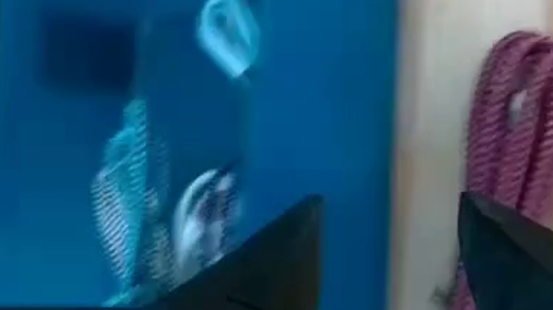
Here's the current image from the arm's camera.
Operator: Compute the depth of the surface at (392, 43) in camera coordinates. In m, please. Leave out the unit.
Robot: 0.149
Operator: what is distance of the surface at (305, 7) to the camera
In m, please. Leave out the unit.
Robot: 0.118
Operator: What distance is there between the surface at (487, 199) and the surface at (305, 7)? In m, please. Leave out the unit.
Robot: 0.065
